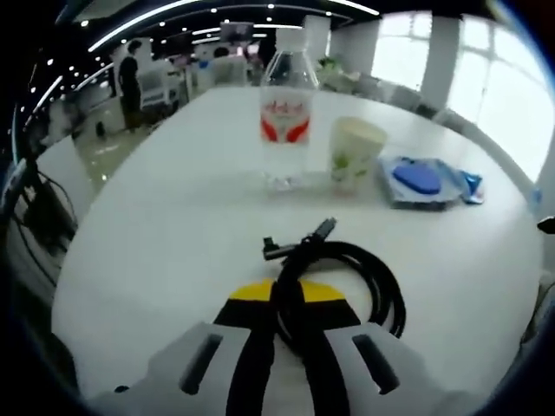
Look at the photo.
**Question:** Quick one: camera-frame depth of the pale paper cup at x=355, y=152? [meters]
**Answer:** The pale paper cup at x=355, y=152 sits about 0.177 m away.

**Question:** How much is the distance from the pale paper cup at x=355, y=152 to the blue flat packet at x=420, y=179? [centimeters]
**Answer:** It comes to 16.5 cm.

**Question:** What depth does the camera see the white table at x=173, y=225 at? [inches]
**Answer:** It's 6.6 in away.

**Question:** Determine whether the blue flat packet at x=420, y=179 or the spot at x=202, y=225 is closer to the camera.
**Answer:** The nearer one is the spot at x=202, y=225.

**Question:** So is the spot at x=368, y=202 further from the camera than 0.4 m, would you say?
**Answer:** no

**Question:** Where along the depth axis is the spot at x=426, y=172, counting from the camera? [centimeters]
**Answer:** The spot at x=426, y=172 sits about 26.4 cm away.

